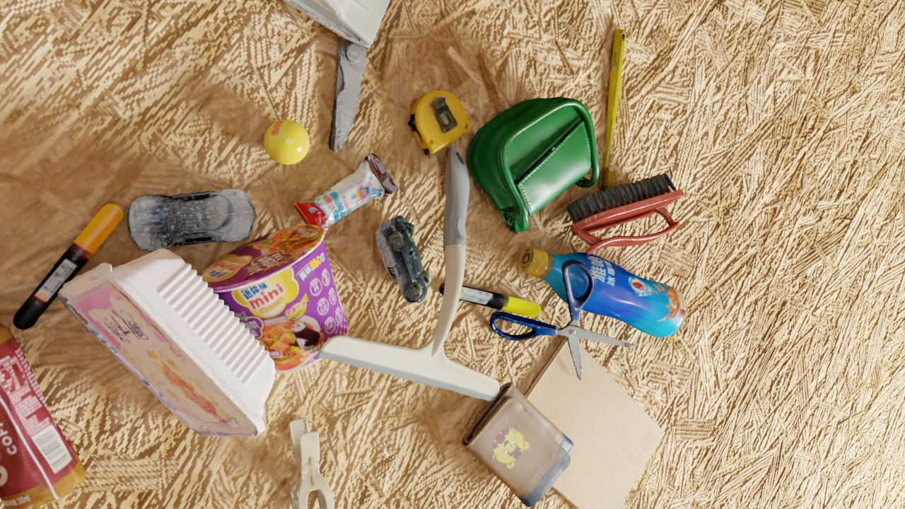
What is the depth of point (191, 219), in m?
0.55
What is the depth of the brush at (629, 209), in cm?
74.0
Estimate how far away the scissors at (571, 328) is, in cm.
71.3
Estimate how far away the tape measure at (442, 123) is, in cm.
65.7
